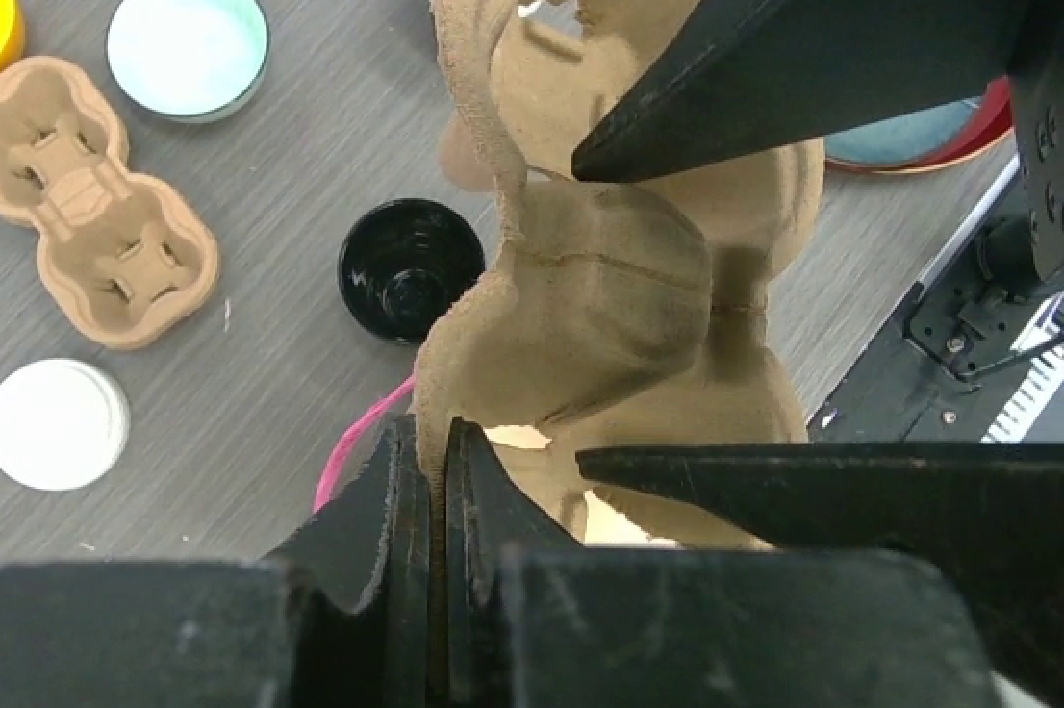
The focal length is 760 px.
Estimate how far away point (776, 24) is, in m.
0.110
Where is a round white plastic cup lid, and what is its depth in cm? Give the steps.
Position in the image: (56, 414)
Edge pixels: (56, 360), (56, 489)
Apparent span = 489 - 360 = 129 px
Real span ≈ 8.7 cm
Distance from the camera = focal length · real span / apparent span = 760 · 8.7 / 129 = 51.3 cm
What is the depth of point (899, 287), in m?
0.571
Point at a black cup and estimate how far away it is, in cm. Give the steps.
Position in the image: (412, 254)
Edge pixels: (357, 318), (452, 212)
Apparent span = √((452 - 357)² + (318 - 212)²) = 142 px
Real span ≈ 8.7 cm
Distance from the camera = focal length · real span / apparent span = 760 · 8.7 / 142 = 46.6 cm
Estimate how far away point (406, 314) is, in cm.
51.1
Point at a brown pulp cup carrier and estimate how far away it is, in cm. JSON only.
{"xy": [35, 135], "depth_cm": 54.4}
